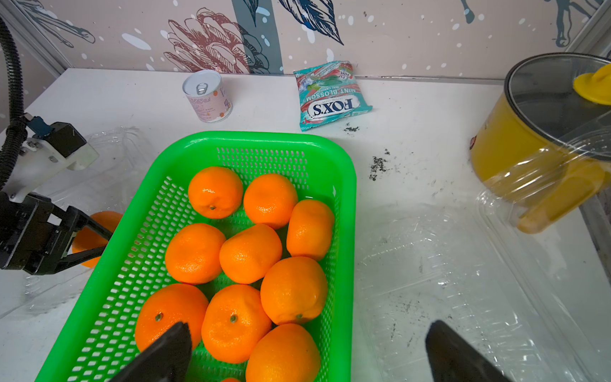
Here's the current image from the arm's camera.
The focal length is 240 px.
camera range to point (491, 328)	27cm.
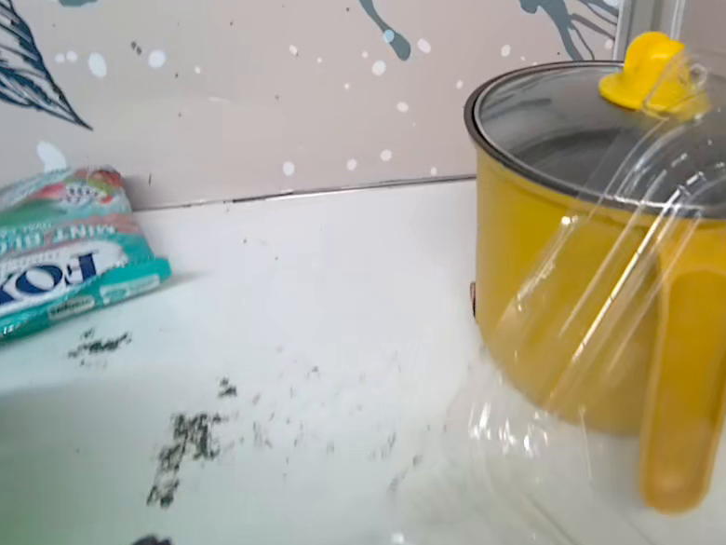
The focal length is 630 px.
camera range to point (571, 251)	23cm.
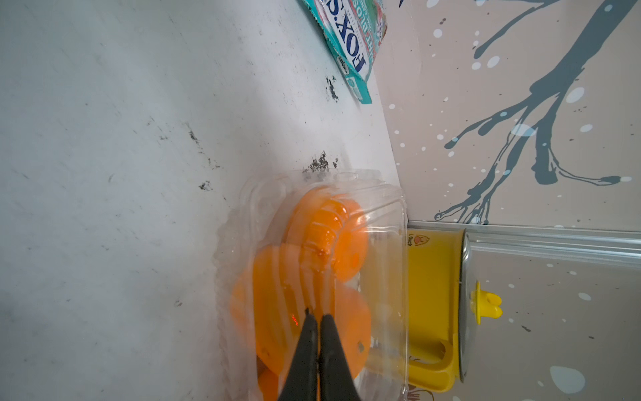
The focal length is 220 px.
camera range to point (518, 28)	30cm.
